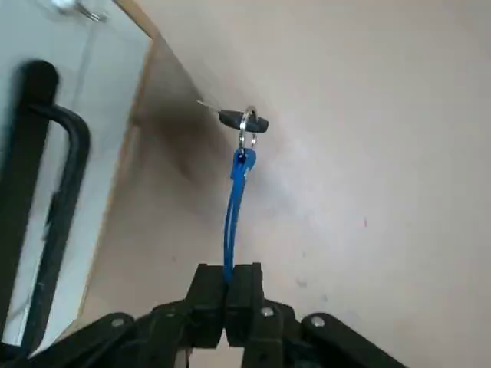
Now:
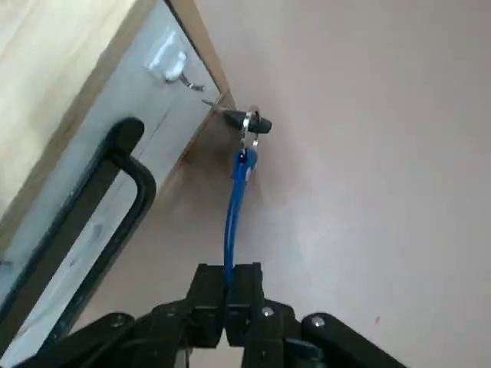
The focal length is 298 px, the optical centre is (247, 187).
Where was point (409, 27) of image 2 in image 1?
out of view
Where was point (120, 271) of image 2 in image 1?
[111, 246]
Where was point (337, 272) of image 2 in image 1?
[317, 188]
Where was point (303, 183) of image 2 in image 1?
[261, 110]
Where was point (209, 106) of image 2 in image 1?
[142, 55]
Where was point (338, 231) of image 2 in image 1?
[308, 148]
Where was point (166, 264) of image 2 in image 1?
[152, 227]
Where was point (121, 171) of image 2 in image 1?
[55, 128]
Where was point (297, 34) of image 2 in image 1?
out of view
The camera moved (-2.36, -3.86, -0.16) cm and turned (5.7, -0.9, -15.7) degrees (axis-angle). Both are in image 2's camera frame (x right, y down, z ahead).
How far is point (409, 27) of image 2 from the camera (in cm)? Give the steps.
Same point in image 1: out of view, so can't triangulate
Estimated depth ≈ 30.1 cm
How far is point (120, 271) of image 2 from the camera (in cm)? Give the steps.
Same point in image 1: (111, 246)
Lens distortion: small
Without the rotation = (111, 246) rotated by (-5.7, 0.9, 15.7) degrees = (99, 237)
Shift in y = 237 - 271 = -34 px
Pixels from centre = 237 - 187 = 50 px
Depth = (focal length * move down - pixels from centre * move ahead) / shift = (298 * (-3.86) - 50 * (-0.16)) / (-34) = (-1150.28 - (-8)) / (-34) = -1142.28 / (-34) = 33.6 cm
